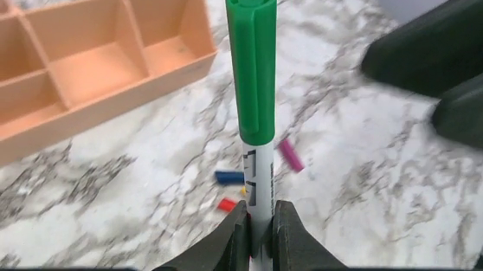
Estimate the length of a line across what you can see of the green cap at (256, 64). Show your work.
Actual size: about 1.0 cm
Edges: (233, 64), (274, 64)
Size in pixels = 274 - 233 = 41 px
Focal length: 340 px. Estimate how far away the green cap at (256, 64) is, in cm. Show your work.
Depth = focal length * actual size / size in pixels = 340 * 1.0 / 41 = 8.3 cm
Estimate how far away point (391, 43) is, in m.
0.117
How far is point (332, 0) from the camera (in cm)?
58.4
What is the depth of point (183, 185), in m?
0.342
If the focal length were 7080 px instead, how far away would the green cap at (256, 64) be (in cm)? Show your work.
Depth = focal length * actual size / size in pixels = 7080 * 1.0 / 41 = 172.7 cm
